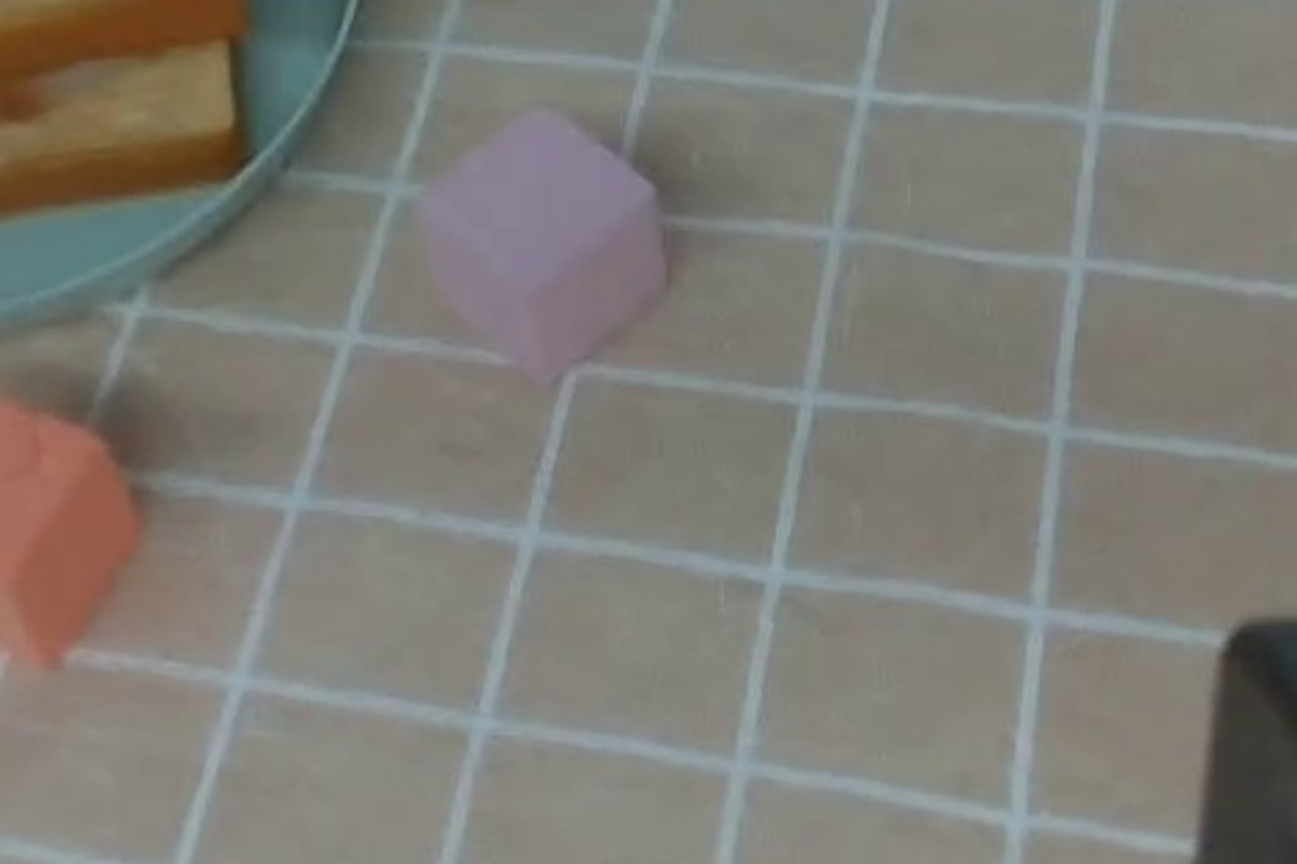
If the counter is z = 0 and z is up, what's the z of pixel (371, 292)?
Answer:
approx. 0.000 meters
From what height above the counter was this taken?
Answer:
approx. 0.422 meters
